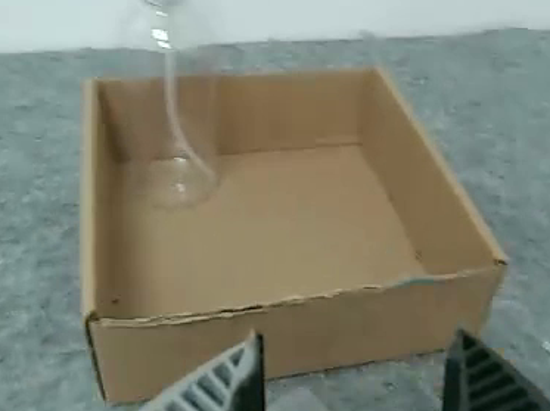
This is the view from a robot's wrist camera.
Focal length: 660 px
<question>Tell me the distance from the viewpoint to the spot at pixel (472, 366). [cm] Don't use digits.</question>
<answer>eleven centimetres</answer>
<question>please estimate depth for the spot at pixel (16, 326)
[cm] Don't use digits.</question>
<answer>twenty-nine centimetres</answer>
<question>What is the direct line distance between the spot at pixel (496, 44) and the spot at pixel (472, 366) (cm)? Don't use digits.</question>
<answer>forty-six centimetres</answer>
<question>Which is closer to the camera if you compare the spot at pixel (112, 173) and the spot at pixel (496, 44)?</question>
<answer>the spot at pixel (112, 173)</answer>
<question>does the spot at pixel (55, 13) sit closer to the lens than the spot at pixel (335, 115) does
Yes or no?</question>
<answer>no</answer>
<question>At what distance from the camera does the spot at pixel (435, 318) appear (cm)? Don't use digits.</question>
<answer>twenty-six centimetres</answer>
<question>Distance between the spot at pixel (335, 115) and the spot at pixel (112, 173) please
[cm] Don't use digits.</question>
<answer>twelve centimetres</answer>
